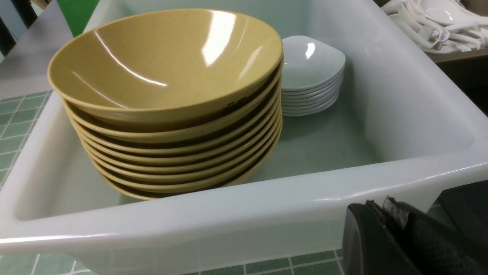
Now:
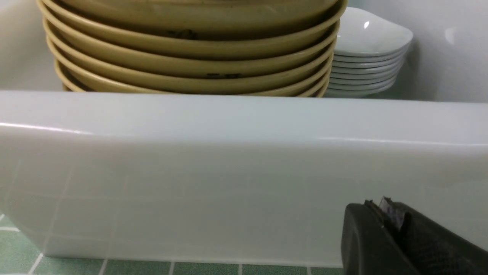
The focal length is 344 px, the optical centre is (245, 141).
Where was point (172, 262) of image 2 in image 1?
[199, 272]
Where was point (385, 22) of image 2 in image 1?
[324, 45]
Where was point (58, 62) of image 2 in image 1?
[99, 164]
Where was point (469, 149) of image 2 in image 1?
[343, 200]
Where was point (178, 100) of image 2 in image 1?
[188, 199]
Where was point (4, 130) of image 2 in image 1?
[103, 239]
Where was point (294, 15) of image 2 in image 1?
[245, 112]
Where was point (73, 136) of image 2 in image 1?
[140, 235]
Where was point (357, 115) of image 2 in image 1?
[285, 190]
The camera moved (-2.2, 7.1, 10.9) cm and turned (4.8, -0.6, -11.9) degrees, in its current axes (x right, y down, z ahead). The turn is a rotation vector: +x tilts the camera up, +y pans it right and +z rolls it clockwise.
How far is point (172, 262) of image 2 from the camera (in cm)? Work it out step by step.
Match in image 1: (199, 272)
Lens distortion: small
Corrected for the turn = (199, 272) rotated by (-4.8, 0.6, 11.9) degrees = (171, 293)
Shift in y = 293 - 262 = 31 px
Pixels from centre = 293 - 141 = 152 px
Depth = (focal length * move down - pixels from centre * move ahead) / shift = (344 * 7.1 - 152 * 10.9) / 31 = (2442.4 - 1656.8) / 31 = 785.6 / 31 = 25.3 cm
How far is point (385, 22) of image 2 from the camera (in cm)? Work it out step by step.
Match in image 1: (324, 45)
Lens distortion: small
Corrected for the turn = (324, 45) rotated by (-4.8, 0.6, 11.9) degrees = (341, 93)
Shift in y = 93 - 22 = 71 px
Pixels from centre = 93 - 141 = -48 px
Depth = (focal length * move down - pixels from centre * move ahead) / shift = (344 * 7.1 - (-48) * 10.9) / 71 = (2442.4 - (-523.2)) / 71 = 2965.6 / 71 = 41.8 cm
